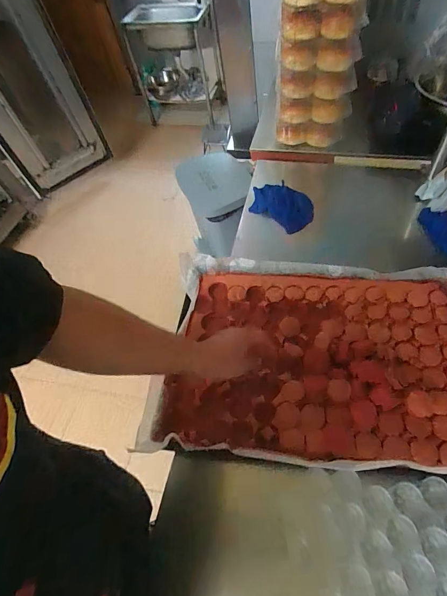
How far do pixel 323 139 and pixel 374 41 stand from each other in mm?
434

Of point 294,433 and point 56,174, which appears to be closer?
point 294,433

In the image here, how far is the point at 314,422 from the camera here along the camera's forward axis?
0.609 metres

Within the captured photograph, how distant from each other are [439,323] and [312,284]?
266mm

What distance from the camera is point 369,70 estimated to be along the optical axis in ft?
3.532

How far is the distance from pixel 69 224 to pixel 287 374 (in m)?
2.097

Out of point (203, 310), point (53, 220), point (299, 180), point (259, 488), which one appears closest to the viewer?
point (259, 488)

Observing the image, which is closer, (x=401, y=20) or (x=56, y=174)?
(x=401, y=20)

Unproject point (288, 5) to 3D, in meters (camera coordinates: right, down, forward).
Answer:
(0.151, -0.678, 0.719)

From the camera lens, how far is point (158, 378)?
64.1 centimetres

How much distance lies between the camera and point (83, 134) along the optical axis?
205.9 cm

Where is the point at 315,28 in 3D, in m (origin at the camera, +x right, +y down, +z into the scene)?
(0.226, -0.664, 0.763)

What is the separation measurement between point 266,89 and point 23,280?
132.3 cm

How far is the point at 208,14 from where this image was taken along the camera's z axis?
6.419 feet

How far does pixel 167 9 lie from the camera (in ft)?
7.021

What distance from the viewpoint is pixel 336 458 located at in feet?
1.859

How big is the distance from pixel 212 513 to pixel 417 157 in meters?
1.028

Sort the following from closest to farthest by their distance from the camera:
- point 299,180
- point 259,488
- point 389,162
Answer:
1. point 259,488
2. point 389,162
3. point 299,180

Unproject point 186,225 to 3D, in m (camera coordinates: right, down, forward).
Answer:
(-0.224, -0.462, 2.147)

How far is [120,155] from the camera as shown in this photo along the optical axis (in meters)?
2.665

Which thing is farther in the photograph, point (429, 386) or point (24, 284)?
point (429, 386)

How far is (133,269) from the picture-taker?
2244 millimetres

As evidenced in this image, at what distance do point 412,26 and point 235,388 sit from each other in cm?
128.1
